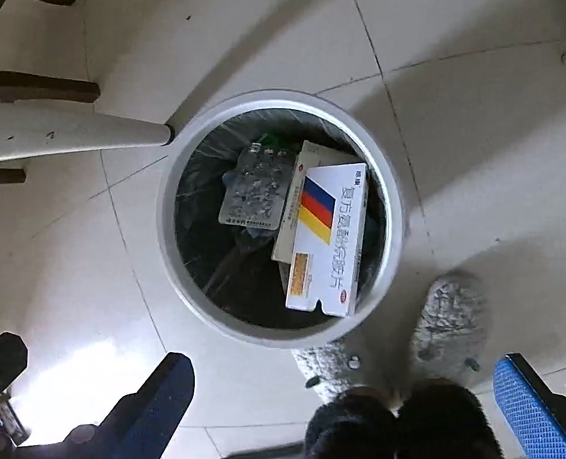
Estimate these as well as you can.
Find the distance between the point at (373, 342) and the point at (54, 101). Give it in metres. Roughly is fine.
0.95 meters
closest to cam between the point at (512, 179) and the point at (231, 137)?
the point at (231, 137)
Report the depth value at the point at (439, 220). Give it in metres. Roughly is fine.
0.53 meters
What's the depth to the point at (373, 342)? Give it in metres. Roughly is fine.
0.60 meters
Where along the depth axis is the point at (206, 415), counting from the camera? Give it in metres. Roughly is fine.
0.76 meters
